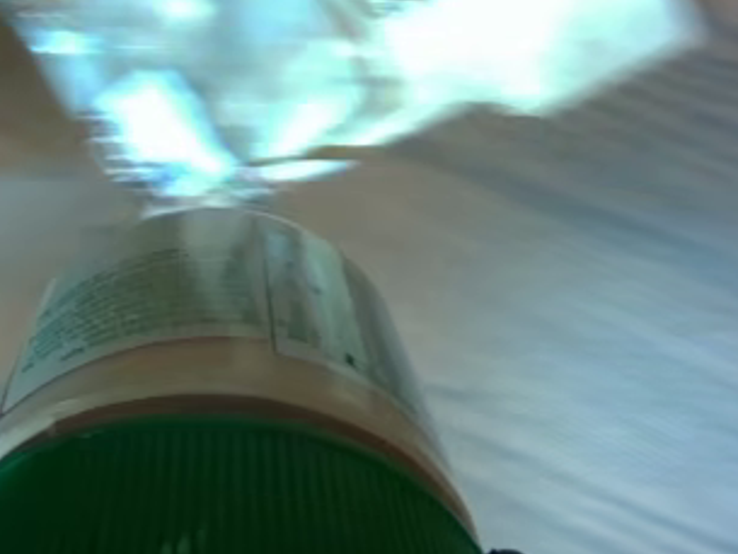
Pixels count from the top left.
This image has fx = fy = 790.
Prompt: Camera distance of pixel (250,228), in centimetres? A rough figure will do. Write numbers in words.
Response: eleven centimetres

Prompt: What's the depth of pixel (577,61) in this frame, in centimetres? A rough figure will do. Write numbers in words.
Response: twenty-two centimetres

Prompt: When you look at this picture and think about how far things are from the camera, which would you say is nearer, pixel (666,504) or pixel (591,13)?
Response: pixel (591,13)

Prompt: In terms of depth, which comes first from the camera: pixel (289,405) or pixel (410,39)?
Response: pixel (289,405)

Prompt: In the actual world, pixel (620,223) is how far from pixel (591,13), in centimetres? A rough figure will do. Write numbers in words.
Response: seven centimetres

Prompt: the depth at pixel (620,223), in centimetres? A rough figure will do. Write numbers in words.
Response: twenty-five centimetres

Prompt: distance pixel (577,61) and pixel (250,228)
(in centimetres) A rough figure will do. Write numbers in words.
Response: fourteen centimetres

